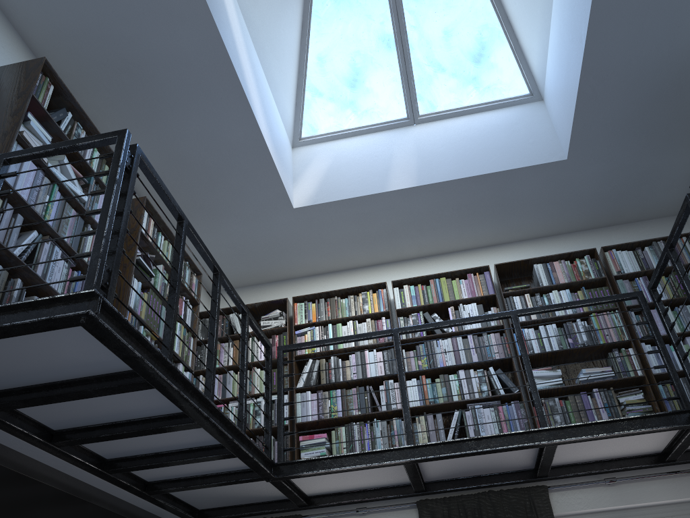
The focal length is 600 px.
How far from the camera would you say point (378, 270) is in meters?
5.69

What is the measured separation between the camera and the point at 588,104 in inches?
167

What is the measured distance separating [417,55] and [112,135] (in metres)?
3.12

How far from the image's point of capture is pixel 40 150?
262 cm

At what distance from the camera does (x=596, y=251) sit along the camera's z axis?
5031mm

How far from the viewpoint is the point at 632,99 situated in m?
4.25

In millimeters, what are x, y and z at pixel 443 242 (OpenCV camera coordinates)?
(909, 68, 5499)

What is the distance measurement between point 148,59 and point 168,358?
2006mm

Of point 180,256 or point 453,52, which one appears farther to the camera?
point 453,52

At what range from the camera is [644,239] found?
5.01 m

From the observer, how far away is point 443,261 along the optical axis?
561cm

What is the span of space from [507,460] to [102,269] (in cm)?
313

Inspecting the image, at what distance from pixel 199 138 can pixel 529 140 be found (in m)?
2.62

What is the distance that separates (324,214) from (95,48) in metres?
2.18

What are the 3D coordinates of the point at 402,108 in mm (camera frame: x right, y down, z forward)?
(505, -1110, 5231)

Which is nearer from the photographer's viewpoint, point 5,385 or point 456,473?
point 5,385

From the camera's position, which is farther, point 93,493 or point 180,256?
point 93,493

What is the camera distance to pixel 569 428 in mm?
3656

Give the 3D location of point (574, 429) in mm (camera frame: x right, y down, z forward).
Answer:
(1401, 1189, 3645)

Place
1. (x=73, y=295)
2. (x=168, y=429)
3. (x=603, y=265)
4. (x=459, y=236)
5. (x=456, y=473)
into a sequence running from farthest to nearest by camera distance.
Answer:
(x=459, y=236) → (x=603, y=265) → (x=456, y=473) → (x=168, y=429) → (x=73, y=295)

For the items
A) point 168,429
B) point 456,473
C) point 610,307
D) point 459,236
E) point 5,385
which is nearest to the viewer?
point 5,385

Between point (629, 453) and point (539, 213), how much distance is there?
2039 millimetres

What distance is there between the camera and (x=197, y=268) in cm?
488
